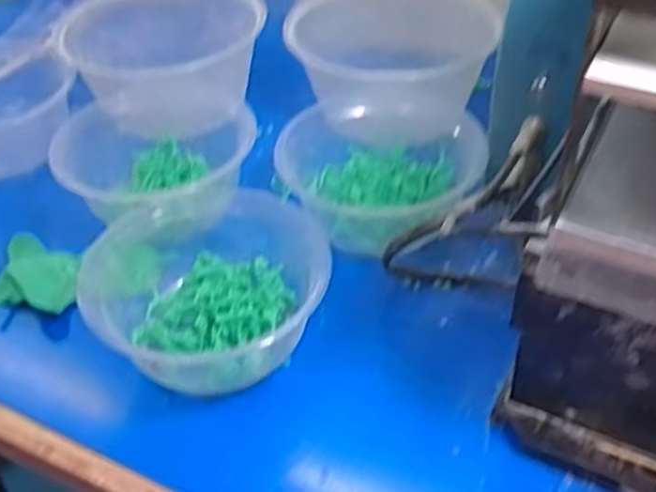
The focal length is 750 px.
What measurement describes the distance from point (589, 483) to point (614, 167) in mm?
163

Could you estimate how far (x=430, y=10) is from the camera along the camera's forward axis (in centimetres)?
69.7

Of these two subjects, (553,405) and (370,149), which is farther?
(370,149)

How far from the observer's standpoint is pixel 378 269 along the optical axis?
1.614 feet

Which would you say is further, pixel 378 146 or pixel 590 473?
pixel 378 146

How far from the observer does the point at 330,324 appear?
0.460 metres

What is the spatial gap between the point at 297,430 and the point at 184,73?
0.298m

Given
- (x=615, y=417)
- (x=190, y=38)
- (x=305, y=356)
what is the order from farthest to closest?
(x=190, y=38) > (x=305, y=356) > (x=615, y=417)

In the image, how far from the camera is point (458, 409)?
406mm

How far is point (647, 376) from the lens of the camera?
32.9cm

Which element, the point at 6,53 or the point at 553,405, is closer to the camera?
the point at 553,405

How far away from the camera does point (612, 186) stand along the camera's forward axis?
0.980 feet

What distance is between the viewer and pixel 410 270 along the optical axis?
0.482m

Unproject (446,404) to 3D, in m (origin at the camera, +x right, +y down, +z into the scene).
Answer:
(0.065, 0.086, 0.410)

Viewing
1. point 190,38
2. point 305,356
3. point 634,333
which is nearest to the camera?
point 634,333

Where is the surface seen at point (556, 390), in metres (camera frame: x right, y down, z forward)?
(0.113, 0.071, 0.370)

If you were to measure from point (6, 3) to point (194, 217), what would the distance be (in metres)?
0.530

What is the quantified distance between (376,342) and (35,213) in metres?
0.271

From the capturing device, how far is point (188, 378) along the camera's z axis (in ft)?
1.324

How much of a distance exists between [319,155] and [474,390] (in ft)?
0.672

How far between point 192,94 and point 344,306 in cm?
21.7

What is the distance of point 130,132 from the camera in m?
0.564

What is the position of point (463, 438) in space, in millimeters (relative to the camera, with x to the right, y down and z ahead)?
(71, 101, 394)
